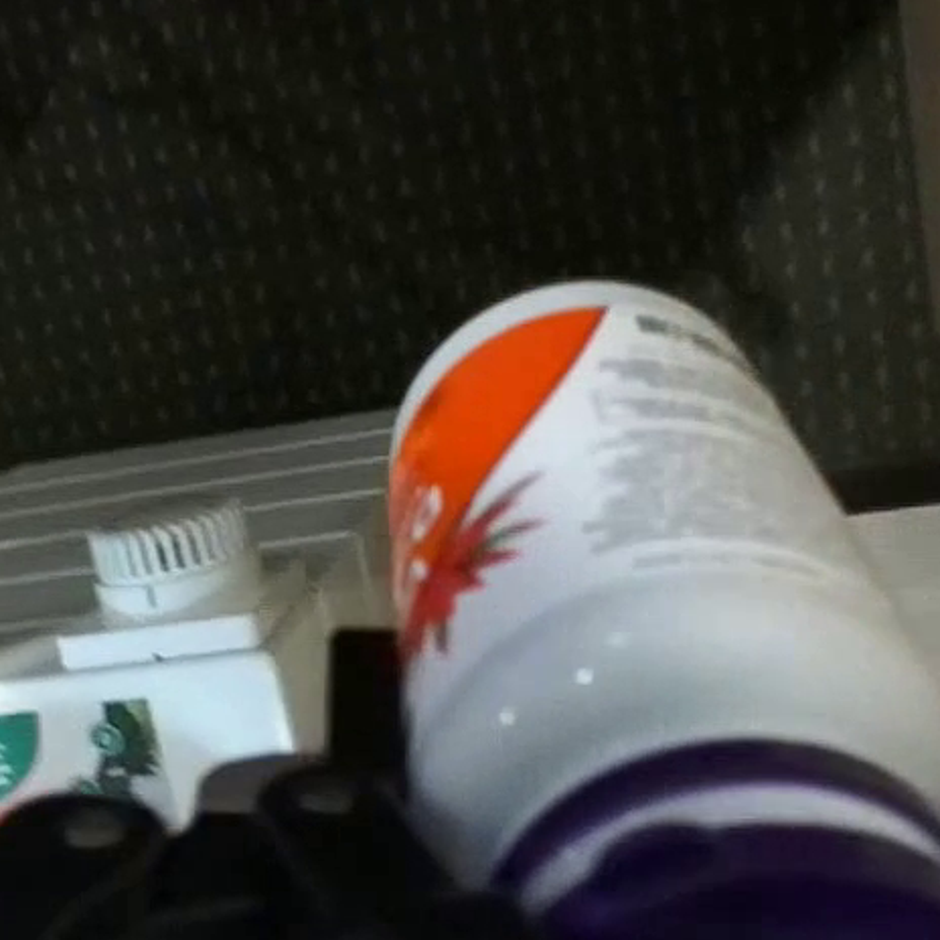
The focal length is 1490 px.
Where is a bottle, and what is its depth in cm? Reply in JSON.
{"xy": [691, 740], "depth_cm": 11.9}
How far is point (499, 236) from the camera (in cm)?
108.0
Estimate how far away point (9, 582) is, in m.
0.707
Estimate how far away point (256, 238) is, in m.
1.124
